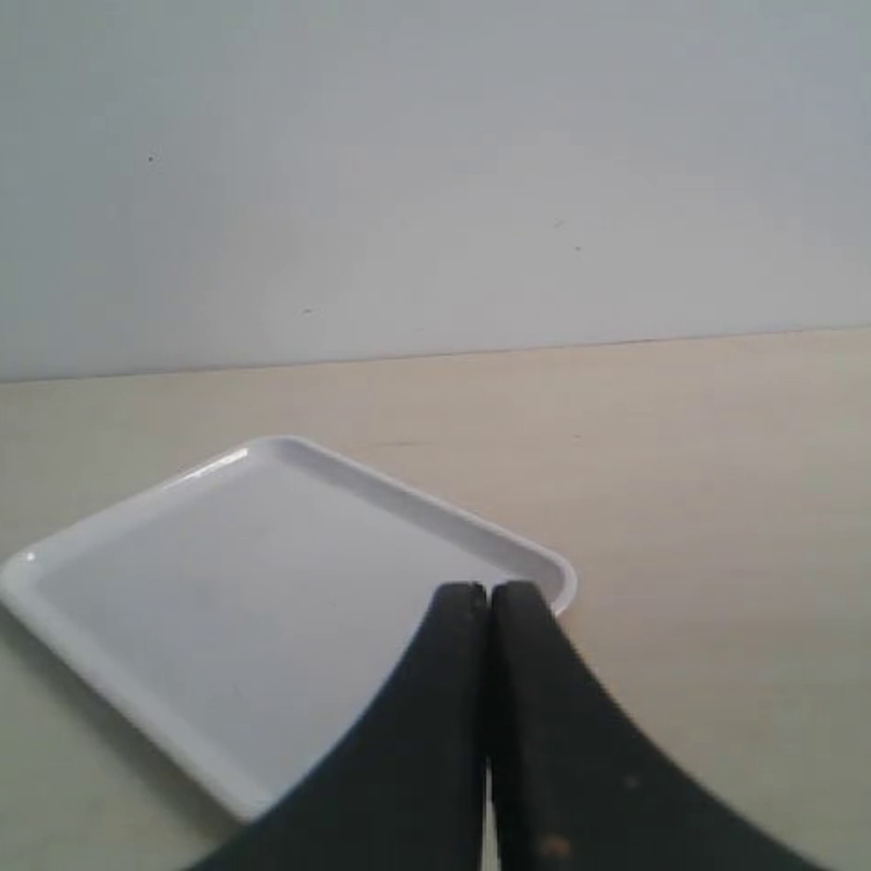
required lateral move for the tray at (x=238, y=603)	left
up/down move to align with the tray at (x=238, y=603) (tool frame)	17.9 cm down
